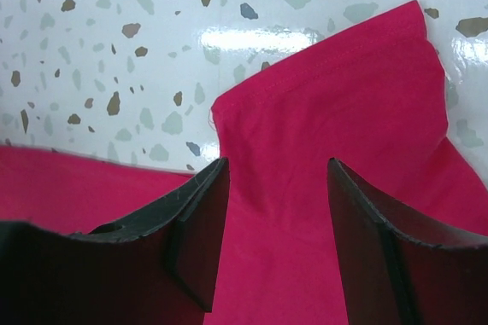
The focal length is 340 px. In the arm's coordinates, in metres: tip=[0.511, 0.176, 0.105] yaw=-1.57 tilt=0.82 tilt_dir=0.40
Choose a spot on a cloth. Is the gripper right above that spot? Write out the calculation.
Cloth: at (357, 98)
Where the gripper would land: (327, 136)
Error right in the image ≈ 0.020 m
Error up in the image ≈ 0.026 m
Image right, in the arm's axes = (cos(yaw), sin(yaw)) = (cos(-1.57), sin(-1.57)) = (0.001, -1.000)
Image up, in the arm's axes = (-sin(yaw), cos(yaw)) = (1.000, 0.001)
Move = error right * image right + error up * image up = 0.020 * (0.001, -1.000) + 0.026 * (1.000, 0.001) = (0.026, -0.020) m
Target = tip + move = (0.511, 0.176) + (0.026, -0.020) = (0.537, 0.156) m
Length of the move = sqrt(0.026^2 + (-0.020)^2) = 0.033 m
Lined up (within 0.02 m)? 0.033 >= 0.02, so no
